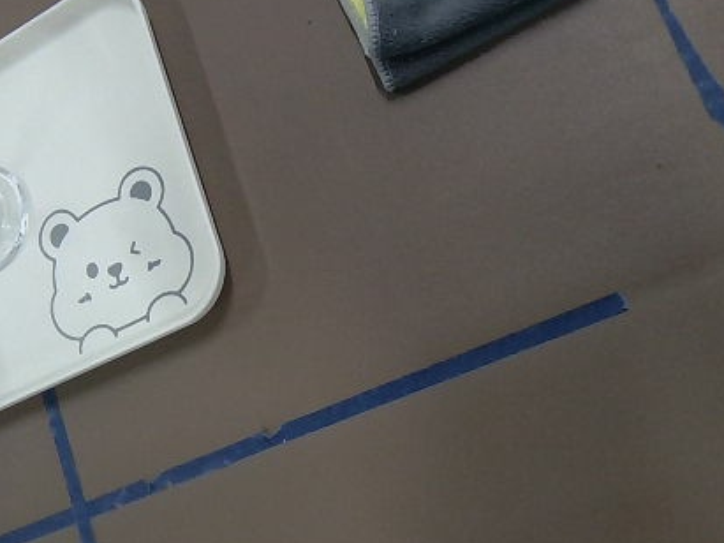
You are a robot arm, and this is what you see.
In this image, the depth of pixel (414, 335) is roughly 41.3 cm.
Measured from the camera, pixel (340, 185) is 43.8 cm away.
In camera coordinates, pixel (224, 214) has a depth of 46.0 cm.
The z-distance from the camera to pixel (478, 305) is 40.5 cm.
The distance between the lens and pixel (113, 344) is 47.1 cm.
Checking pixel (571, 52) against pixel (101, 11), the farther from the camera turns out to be pixel (101, 11).
